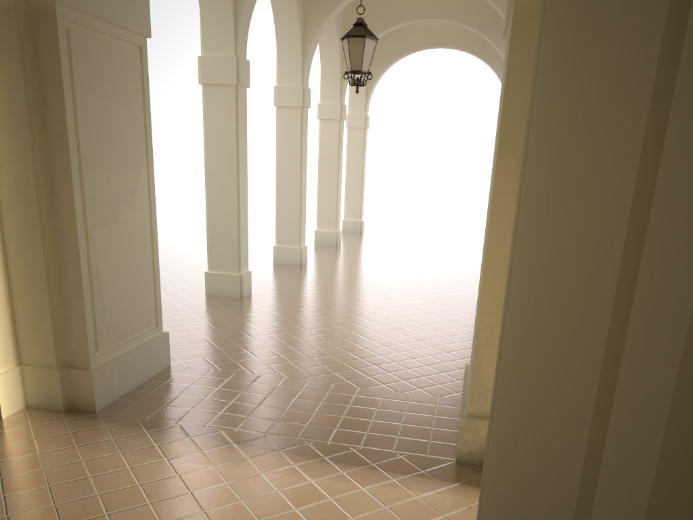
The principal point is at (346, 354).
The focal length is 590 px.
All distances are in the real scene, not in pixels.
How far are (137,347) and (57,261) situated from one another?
4.35ft

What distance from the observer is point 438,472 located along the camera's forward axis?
498 cm

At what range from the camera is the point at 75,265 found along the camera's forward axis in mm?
5456

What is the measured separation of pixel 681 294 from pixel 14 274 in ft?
20.3

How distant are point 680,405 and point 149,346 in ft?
22.4

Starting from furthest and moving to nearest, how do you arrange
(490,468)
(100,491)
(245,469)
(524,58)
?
1. (245,469)
2. (100,491)
3. (524,58)
4. (490,468)

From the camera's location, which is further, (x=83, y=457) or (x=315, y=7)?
(x=315, y=7)

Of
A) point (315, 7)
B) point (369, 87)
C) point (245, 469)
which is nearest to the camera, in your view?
point (245, 469)

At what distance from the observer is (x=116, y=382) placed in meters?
6.12

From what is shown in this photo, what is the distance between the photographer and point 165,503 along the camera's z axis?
437 centimetres

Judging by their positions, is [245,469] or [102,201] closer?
[245,469]

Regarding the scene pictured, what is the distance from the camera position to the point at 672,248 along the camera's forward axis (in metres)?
0.31

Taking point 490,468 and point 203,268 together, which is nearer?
point 490,468

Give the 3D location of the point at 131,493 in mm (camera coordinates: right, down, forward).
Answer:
(-1623, 1047, 4476)

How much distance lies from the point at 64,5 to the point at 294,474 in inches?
169

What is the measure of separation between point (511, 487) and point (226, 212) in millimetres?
10123

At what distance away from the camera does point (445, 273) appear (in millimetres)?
14128

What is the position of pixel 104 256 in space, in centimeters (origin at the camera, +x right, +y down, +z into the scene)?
(-236, -96, 578)

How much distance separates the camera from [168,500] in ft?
14.5

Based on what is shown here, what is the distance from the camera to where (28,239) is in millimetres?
5366

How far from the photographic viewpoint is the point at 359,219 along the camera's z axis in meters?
21.4

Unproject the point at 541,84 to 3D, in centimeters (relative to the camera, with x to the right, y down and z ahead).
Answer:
(40, -55, 122)

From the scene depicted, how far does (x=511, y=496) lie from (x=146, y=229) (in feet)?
20.5
